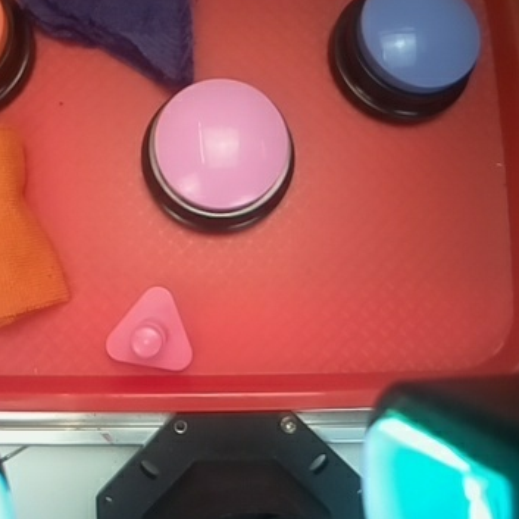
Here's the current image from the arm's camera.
Q: Camera-to-pink button @ (219,146) range?
A: That's 10.0 in.
Q: Confirm or deny: the pink button @ (219,146) is wider than 3.9 in. Answer yes or no.
A: no
Q: The pink peg @ (149,333) from the lavender button @ (416,33), distance?
A: Best guess: 8.8 in.
